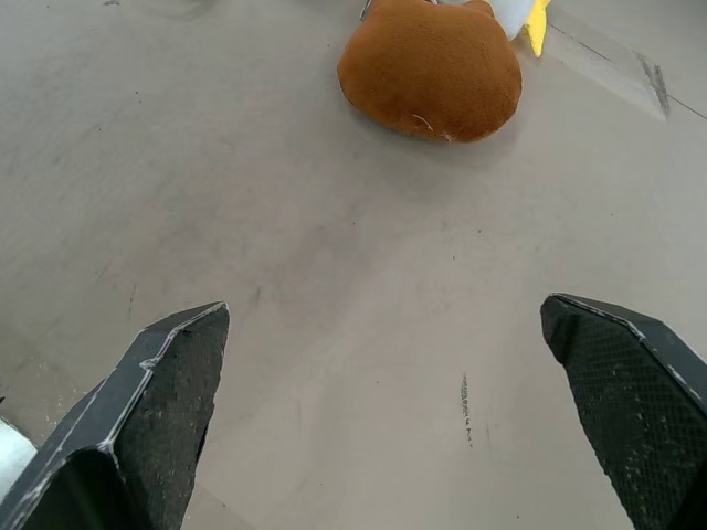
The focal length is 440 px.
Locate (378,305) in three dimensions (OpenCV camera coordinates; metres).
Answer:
(0.014, 0.018, 0.197)

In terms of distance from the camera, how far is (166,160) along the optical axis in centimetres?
20.9

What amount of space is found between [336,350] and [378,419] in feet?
0.106

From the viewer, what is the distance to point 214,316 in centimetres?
9.1

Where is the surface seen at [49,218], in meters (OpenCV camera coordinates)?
(-0.129, -0.020, 0.186)

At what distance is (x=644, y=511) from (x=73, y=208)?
0.217m

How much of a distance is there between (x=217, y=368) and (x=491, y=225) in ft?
0.574

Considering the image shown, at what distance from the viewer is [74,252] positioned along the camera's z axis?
181 millimetres

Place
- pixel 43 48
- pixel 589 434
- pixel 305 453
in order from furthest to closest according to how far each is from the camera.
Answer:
pixel 43 48 → pixel 305 453 → pixel 589 434

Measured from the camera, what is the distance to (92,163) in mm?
201

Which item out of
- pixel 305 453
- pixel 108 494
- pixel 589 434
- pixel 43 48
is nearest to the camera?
pixel 108 494

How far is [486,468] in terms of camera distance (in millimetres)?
169

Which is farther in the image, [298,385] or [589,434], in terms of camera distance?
[298,385]

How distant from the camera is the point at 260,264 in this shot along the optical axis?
0.641 ft

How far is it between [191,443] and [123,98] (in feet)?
0.670

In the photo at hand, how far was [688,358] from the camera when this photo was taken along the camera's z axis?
2.63 inches

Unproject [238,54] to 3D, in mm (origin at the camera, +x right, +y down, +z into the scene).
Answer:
(-63, -120, 248)

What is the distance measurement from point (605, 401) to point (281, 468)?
0.120 m

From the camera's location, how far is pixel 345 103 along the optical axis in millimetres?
245

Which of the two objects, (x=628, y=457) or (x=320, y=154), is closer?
(x=628, y=457)

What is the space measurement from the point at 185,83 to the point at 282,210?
93mm

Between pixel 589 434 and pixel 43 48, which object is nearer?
pixel 589 434

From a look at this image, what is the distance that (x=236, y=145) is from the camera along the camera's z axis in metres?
0.220
